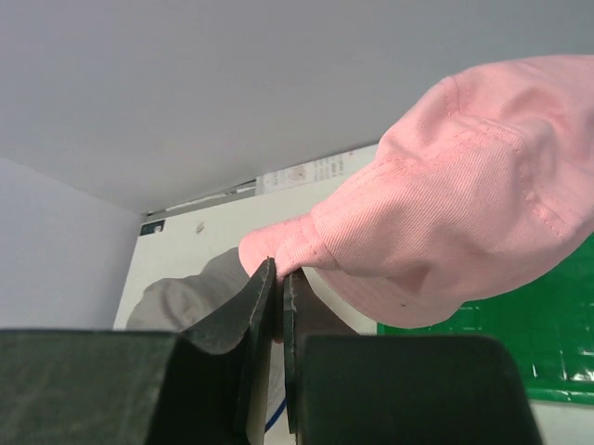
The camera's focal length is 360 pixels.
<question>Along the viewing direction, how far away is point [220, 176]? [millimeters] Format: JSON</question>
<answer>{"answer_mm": 822}</answer>
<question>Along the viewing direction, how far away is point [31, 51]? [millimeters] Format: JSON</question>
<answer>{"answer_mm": 526}</answer>
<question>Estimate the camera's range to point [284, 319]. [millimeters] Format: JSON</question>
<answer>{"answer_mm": 87}</answer>
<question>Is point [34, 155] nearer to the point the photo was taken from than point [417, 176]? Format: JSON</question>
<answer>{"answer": false}</answer>
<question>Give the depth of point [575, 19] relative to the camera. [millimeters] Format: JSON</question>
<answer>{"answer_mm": 399}</answer>
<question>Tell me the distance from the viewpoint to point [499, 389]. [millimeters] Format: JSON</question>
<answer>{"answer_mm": 32}</answer>
